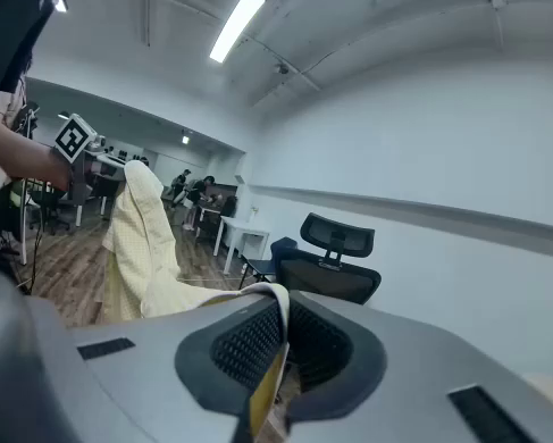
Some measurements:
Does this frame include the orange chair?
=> no
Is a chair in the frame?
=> yes
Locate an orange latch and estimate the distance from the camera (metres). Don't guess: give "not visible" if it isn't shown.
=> not visible
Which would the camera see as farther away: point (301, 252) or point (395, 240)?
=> point (395, 240)
